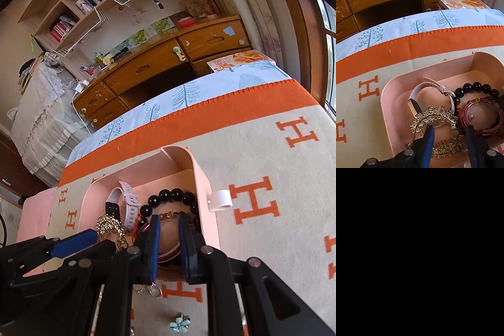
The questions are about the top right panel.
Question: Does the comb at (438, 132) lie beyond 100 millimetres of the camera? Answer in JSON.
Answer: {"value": true}

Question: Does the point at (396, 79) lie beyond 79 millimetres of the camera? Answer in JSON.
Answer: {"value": true}

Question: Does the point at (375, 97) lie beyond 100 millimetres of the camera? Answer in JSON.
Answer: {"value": true}

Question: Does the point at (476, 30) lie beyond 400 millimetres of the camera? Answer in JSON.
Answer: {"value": false}

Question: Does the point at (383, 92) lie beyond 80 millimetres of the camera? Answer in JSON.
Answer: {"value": true}

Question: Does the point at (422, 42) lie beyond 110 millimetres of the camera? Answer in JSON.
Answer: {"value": true}

